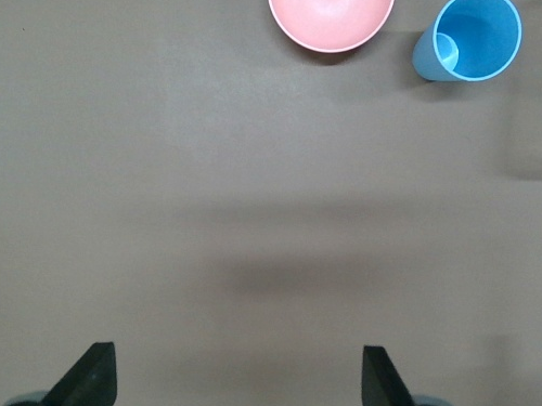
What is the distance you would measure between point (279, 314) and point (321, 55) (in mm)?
330

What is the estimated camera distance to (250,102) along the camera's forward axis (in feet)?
1.664

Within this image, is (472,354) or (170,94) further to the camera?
(472,354)

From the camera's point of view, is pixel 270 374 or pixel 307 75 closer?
pixel 307 75

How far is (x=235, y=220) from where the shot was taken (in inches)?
20.87

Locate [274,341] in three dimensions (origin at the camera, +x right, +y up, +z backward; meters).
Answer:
(0.005, -0.184, -0.556)

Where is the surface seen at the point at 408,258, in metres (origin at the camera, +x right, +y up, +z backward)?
(0.175, -0.071, -0.536)

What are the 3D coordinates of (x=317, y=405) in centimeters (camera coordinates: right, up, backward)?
(6.3, -27.7, -57.1)

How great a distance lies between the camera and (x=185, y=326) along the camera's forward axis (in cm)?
55.4

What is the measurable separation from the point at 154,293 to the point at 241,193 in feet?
0.577

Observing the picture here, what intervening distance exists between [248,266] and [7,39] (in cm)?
40.3

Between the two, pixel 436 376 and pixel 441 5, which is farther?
pixel 436 376

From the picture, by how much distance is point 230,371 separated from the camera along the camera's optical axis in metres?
0.564

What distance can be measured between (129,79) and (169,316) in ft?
1.002

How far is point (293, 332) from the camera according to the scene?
554mm

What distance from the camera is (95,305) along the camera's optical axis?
55.1cm

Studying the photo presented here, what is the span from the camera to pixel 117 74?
503 millimetres

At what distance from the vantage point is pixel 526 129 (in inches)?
20.04

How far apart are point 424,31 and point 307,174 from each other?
21.8cm

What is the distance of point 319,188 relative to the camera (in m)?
0.523

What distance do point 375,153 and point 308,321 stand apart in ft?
0.765
